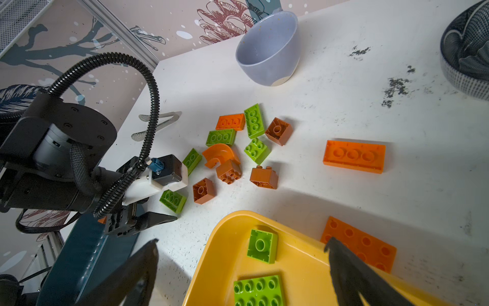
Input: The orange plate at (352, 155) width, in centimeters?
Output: ~3.3 centimeters
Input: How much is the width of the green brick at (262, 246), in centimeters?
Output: ~3.5 centimeters
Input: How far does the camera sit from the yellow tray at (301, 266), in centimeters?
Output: ~20.2 centimeters
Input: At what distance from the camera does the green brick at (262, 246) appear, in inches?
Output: ~8.6 inches
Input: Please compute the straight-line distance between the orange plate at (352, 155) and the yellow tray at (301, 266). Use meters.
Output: ~0.141 meters
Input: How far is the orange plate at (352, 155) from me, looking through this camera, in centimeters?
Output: ~21.8 centimeters
